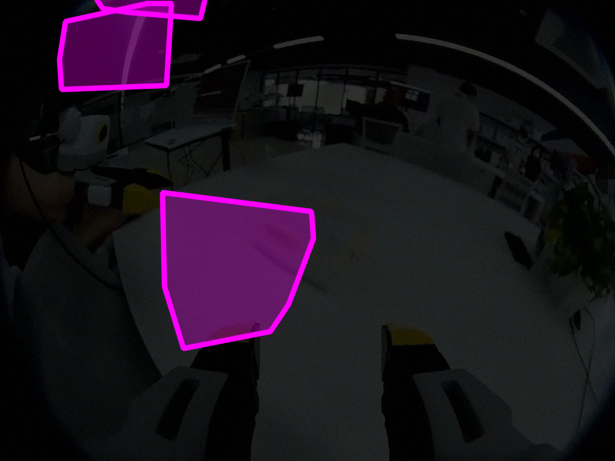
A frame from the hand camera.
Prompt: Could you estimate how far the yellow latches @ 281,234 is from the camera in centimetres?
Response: 27.7

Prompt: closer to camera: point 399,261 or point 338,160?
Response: point 399,261

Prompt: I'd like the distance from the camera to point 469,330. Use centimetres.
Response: 20.9

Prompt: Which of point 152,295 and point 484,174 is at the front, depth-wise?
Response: point 152,295

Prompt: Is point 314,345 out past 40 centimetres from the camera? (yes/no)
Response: no

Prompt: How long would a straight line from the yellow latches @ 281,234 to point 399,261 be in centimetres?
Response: 20.6

